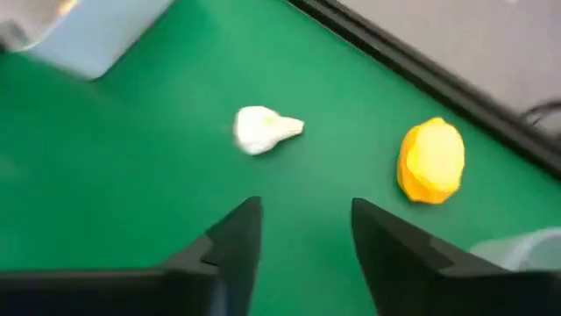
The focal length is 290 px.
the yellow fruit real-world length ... 6.7 centimeters.
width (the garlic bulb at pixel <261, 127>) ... 3.7 centimeters.
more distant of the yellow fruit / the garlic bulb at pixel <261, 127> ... The garlic bulb.
